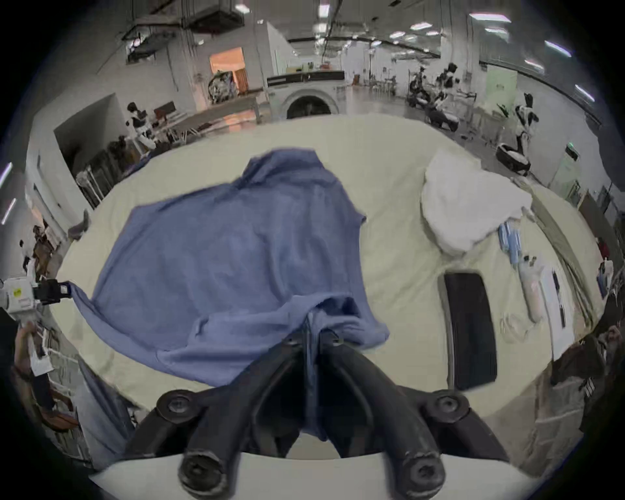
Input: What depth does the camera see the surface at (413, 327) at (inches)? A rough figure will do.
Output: approximately 7 inches
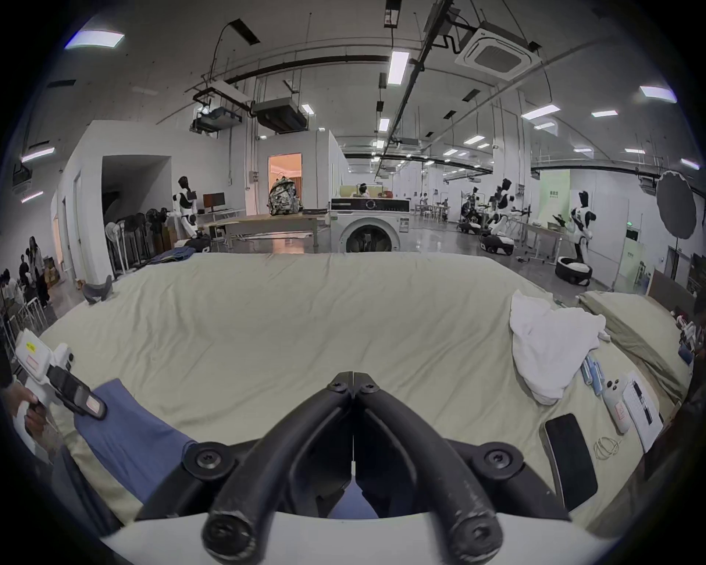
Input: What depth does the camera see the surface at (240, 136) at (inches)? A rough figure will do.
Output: approximately 181 inches
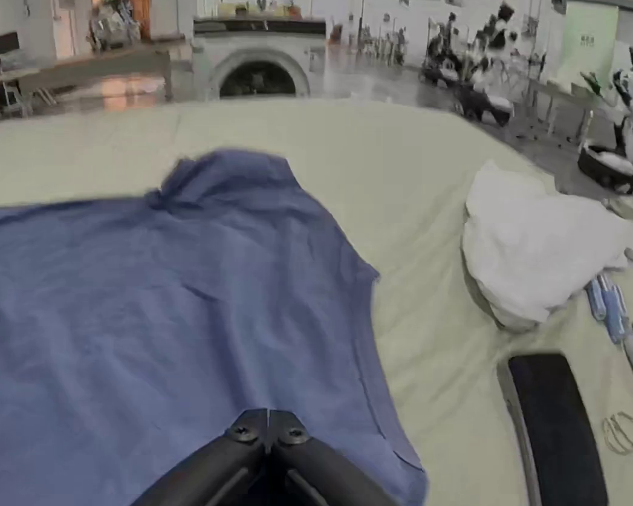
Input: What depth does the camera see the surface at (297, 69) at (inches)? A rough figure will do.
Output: approximately 55 inches
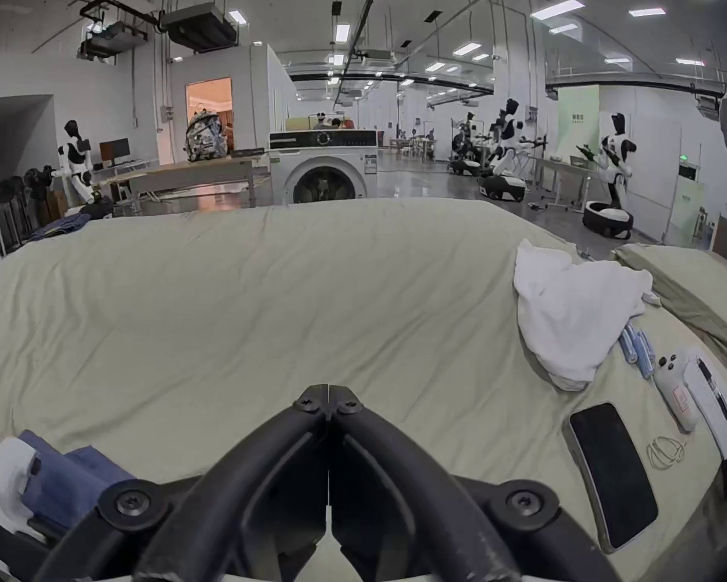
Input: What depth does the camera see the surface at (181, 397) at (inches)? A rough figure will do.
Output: approximately 10 inches
